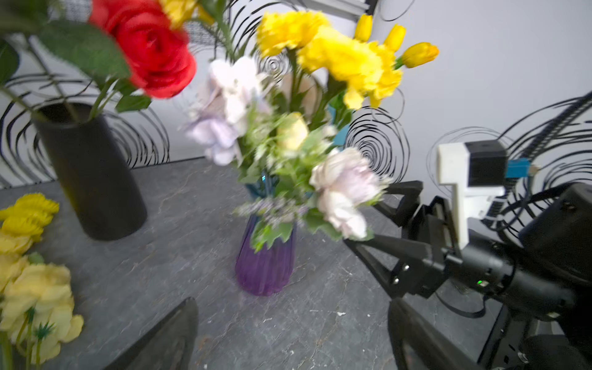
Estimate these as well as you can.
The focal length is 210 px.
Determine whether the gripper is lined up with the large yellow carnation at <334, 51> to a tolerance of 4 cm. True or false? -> false
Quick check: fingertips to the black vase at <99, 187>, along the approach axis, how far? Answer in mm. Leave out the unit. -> 223
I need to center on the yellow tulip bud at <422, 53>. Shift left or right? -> right
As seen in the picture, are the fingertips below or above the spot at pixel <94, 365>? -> above
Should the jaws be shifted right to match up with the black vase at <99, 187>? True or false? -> false
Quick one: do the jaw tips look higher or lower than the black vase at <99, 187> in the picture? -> lower
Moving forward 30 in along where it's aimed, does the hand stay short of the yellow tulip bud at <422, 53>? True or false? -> false
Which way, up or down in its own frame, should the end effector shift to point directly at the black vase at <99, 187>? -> down
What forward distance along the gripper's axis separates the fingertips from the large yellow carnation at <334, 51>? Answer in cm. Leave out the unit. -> 12.0
